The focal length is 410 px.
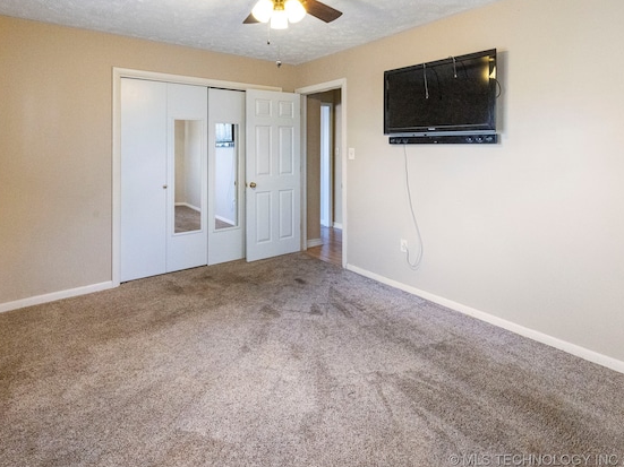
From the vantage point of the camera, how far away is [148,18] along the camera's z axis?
3.31 m

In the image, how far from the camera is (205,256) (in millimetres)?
4730

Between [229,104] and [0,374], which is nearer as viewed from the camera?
[0,374]

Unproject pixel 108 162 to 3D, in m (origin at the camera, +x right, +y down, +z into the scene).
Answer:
(-1.93, -0.68, 3.83)

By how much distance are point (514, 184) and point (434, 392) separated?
1.66 meters

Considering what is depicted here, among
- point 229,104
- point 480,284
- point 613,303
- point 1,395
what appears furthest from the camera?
point 229,104

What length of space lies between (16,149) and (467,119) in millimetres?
3617

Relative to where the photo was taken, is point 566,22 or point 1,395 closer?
point 1,395

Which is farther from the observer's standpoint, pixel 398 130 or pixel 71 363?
pixel 398 130

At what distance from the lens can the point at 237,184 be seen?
491 centimetres

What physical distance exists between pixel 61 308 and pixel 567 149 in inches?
159

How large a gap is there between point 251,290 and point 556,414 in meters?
2.59

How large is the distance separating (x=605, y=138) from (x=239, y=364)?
2.62 metres

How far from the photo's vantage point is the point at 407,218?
3922 millimetres

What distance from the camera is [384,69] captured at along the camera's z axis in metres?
3.98

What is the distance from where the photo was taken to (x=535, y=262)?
300 cm

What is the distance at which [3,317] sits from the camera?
322 cm

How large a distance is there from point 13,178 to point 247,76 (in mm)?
2630

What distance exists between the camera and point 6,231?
332 cm

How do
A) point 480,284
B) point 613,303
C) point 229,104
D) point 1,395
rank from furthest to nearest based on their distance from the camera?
point 229,104, point 480,284, point 613,303, point 1,395

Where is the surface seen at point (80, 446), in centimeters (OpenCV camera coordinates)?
(-103, 94, 179)

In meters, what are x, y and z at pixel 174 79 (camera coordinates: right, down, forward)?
(-1.41, -1.58, 4.17)

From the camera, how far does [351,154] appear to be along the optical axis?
449 cm
